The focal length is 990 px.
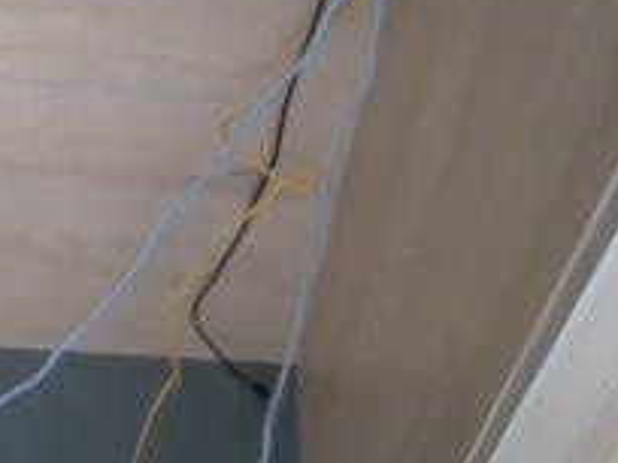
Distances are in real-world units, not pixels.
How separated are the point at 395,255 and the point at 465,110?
0.178 metres

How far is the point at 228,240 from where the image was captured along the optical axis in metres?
1.106

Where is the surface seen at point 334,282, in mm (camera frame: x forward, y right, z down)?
(1036, 25, 55)

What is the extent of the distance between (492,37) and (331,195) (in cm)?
43.4

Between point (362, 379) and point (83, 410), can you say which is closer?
point (362, 379)

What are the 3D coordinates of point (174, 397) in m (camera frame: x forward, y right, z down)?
(1.186, -0.158, 0.199)

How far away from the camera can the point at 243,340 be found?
3.992 ft

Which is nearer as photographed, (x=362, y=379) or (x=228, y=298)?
(x=362, y=379)

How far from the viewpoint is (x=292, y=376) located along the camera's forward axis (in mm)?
1233

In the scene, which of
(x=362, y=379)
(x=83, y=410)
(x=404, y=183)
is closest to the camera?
(x=404, y=183)

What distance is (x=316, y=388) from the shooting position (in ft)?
3.581

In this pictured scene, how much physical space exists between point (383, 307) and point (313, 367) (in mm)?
291

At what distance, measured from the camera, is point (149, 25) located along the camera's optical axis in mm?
915

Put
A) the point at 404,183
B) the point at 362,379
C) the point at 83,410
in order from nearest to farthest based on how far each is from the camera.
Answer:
the point at 404,183 < the point at 362,379 < the point at 83,410

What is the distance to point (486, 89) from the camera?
0.644 m

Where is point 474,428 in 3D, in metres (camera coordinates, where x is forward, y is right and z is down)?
(0.620, 0.097, 0.119)

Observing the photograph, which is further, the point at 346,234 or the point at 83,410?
the point at 83,410

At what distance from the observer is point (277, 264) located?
1130mm

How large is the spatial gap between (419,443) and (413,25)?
12.56 inches

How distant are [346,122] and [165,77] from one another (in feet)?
0.589

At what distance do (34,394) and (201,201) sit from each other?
320 millimetres

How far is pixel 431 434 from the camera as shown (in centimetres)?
70.1

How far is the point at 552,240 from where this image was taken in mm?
532
